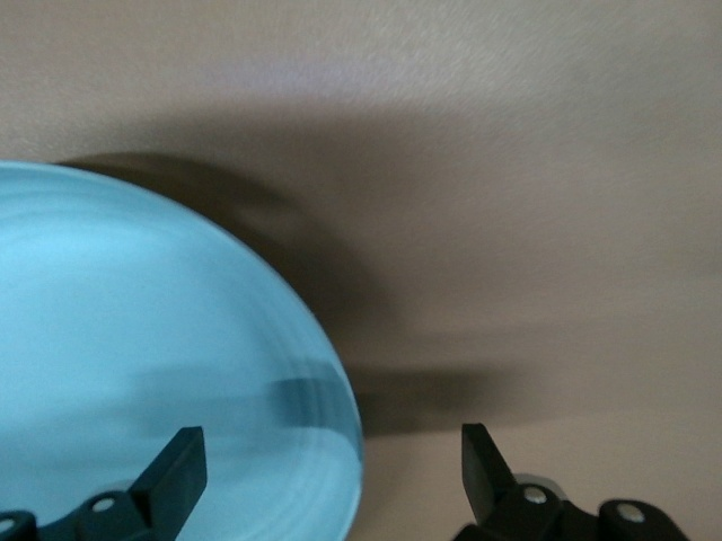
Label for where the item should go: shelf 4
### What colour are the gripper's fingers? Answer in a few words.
They are black.

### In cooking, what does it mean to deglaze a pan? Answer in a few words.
Loosening browned bits with liquid

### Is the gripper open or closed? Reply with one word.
Open

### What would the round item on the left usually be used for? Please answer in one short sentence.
It is normally used for serving or holding food.

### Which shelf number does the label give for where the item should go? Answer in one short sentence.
The label says it should go on shelf 4.

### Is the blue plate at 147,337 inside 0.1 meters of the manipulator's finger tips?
yes

